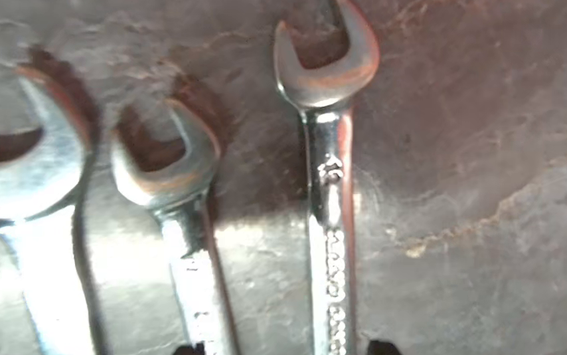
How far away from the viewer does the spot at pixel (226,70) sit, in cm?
11.0 cm
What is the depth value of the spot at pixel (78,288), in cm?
12.4 cm
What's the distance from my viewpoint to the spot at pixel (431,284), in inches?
5.6 in
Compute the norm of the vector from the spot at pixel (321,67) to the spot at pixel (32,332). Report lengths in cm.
10.5 cm
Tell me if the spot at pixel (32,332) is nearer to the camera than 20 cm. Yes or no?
yes
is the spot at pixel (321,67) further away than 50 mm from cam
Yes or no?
yes
